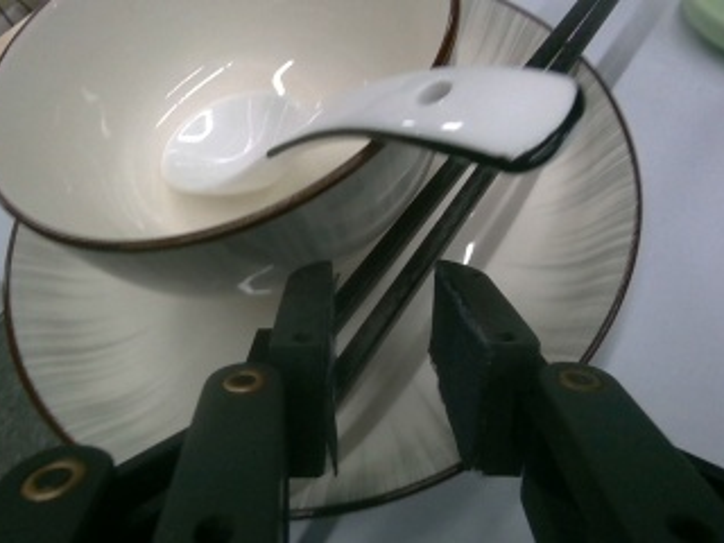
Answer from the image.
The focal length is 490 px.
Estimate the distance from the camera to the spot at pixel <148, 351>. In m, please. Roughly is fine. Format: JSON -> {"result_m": 0.14}
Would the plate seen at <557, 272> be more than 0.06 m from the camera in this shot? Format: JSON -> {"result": true}
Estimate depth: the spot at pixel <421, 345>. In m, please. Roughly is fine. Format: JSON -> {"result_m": 0.14}
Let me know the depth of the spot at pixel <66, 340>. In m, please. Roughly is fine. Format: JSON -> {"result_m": 0.14}
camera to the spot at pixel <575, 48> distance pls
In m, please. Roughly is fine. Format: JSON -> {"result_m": 0.14}
